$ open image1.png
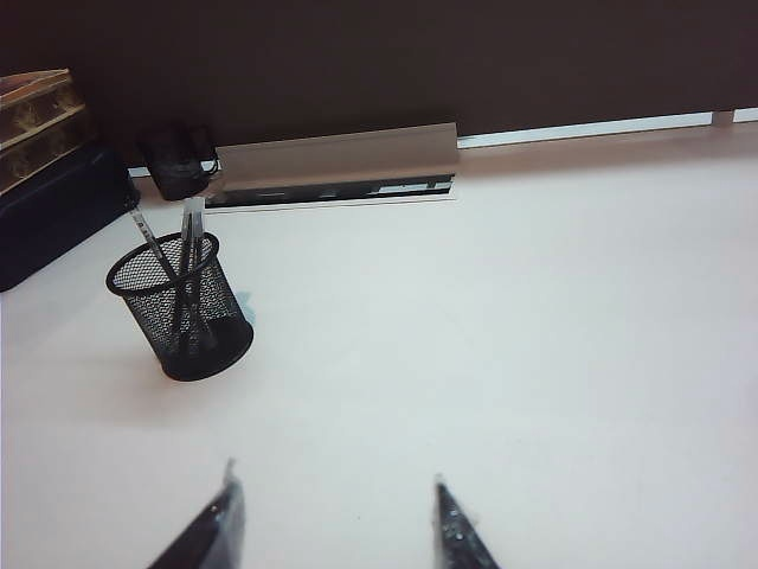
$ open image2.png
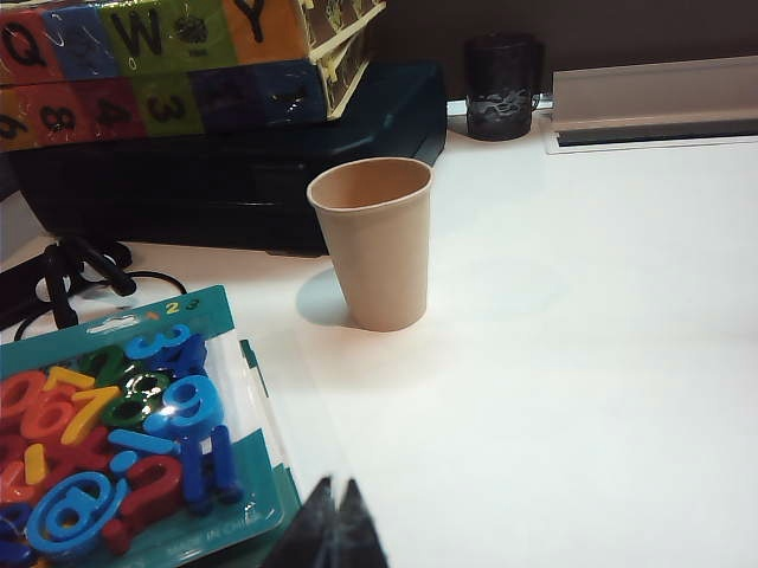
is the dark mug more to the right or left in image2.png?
right
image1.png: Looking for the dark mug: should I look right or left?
left
